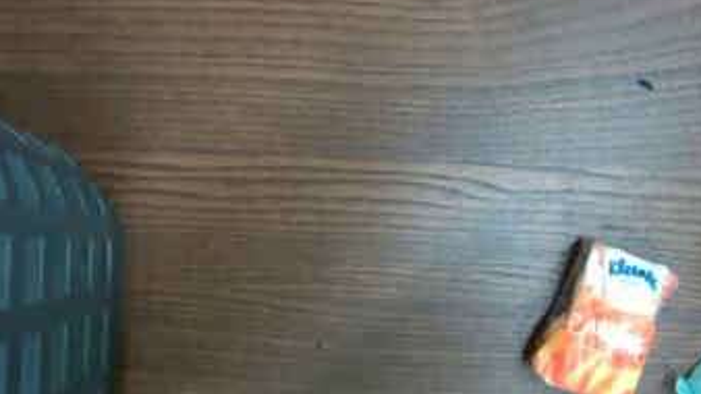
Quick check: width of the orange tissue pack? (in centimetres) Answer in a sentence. It measures about 5 centimetres.
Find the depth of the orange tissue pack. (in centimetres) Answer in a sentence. It's 33 centimetres away.
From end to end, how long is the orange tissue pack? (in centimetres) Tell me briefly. 7 centimetres end to end.
